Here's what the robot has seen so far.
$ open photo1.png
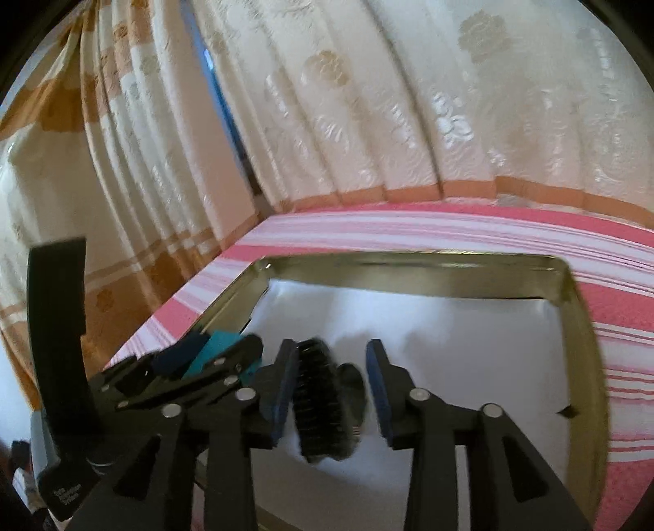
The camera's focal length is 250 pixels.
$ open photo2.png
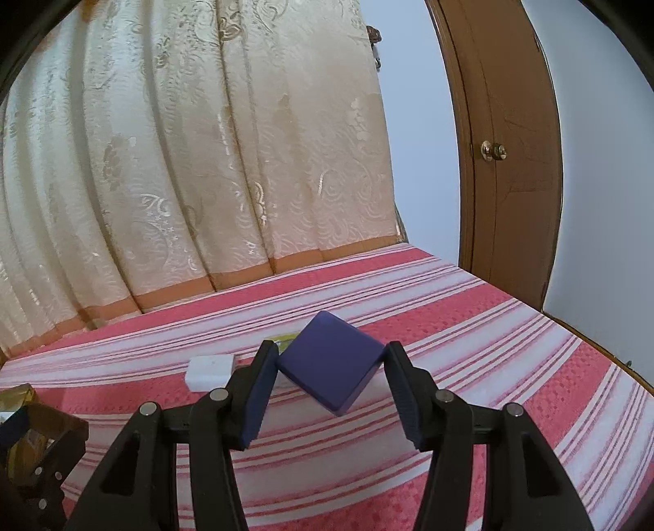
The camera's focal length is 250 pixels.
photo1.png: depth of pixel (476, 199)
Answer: 12.6 inches
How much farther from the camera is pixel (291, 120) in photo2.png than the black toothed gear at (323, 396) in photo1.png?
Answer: 7.7 inches
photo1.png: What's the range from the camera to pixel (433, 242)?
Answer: 11.1 inches
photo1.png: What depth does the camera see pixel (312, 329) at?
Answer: 8.4 inches
